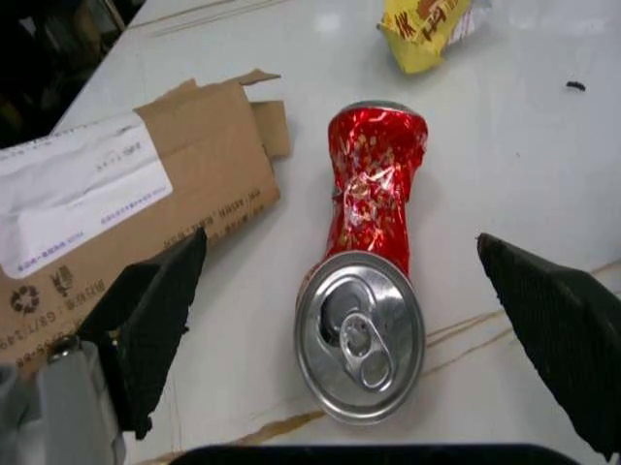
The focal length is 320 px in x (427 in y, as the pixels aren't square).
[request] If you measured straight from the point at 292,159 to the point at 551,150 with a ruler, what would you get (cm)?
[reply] around 16.7 centimeters
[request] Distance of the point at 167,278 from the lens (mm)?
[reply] around 90 millimeters
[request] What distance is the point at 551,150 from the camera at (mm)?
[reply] around 194 millimeters
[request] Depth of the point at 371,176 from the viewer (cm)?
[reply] around 16.8 centimeters
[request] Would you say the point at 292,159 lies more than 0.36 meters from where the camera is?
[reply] nope
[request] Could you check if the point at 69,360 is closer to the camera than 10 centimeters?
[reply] yep
